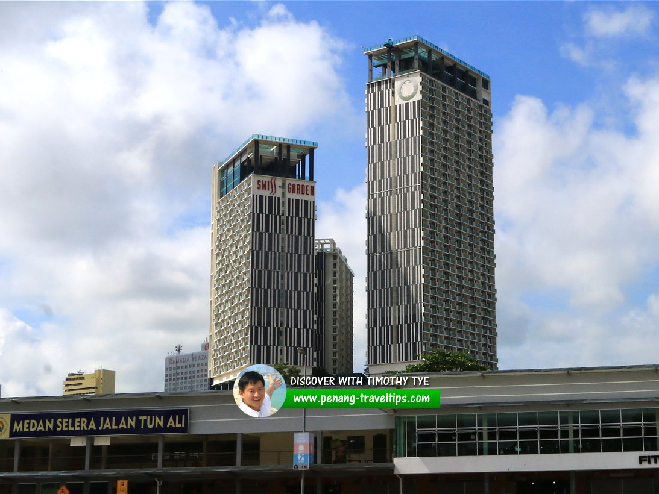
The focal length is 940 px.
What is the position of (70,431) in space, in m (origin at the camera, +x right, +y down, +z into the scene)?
(-19.81, 14.16, 72.52)

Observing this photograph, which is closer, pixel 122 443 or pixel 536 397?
pixel 536 397

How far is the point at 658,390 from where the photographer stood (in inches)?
2543

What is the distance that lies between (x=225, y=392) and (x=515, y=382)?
70.3 feet

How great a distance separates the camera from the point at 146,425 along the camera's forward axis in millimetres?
71562

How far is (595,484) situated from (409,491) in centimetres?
1325

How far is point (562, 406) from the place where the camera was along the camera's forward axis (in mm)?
65043

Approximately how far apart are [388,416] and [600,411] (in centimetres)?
1486

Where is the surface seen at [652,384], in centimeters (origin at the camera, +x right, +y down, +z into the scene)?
(2229, 951, 6477)

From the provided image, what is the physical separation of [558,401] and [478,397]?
556 cm

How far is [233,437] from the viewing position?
7486 cm

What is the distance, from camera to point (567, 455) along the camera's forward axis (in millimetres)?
64541

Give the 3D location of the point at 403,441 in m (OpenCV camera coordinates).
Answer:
(5.25, 13.91, 67.19)

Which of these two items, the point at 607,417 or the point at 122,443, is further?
the point at 122,443

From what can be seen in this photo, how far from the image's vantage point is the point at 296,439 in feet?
215

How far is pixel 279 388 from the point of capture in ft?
226

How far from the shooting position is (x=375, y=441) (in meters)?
71.4

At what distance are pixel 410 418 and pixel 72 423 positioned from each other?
85.7 feet

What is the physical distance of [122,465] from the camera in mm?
79233

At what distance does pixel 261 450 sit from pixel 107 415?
1283 centimetres
